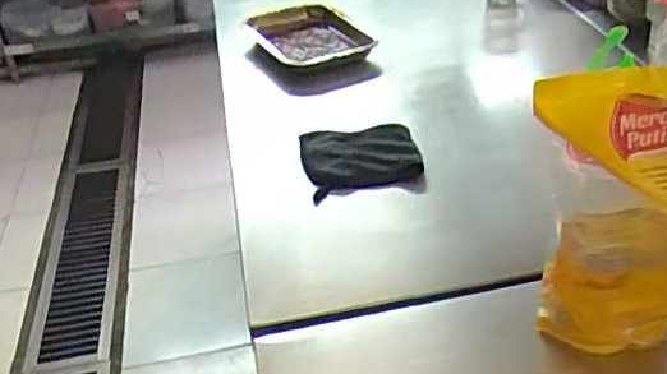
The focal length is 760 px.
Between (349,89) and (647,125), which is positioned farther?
(349,89)

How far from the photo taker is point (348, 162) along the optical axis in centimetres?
107.1

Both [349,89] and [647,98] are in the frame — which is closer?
[647,98]

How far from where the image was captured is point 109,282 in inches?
96.51

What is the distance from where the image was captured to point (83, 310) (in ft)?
7.75

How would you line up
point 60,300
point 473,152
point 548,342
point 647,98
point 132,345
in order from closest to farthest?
point 647,98, point 548,342, point 473,152, point 132,345, point 60,300

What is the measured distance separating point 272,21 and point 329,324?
37.64 inches

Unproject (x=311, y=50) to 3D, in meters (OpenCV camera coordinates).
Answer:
(-0.044, -0.273, 1.526)

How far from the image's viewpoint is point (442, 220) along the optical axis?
986 mm

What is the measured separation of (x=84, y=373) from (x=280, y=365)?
1.42m

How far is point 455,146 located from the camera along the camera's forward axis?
1.15 metres

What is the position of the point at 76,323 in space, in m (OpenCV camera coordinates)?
(-0.756, 0.403, 2.312)

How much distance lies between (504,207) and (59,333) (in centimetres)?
171.2

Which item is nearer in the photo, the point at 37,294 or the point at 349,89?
the point at 349,89

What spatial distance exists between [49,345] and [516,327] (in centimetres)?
178.6

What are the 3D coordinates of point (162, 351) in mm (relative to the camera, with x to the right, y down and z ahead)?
(-474, 459, 2173)

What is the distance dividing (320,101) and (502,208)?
460 millimetres

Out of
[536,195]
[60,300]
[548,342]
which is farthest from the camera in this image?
[60,300]

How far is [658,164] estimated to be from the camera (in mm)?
653

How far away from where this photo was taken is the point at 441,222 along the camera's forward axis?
38.91 inches

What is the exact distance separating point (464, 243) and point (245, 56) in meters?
0.74

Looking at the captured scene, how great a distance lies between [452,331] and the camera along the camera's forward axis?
0.82 m

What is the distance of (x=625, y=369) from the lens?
0.71m
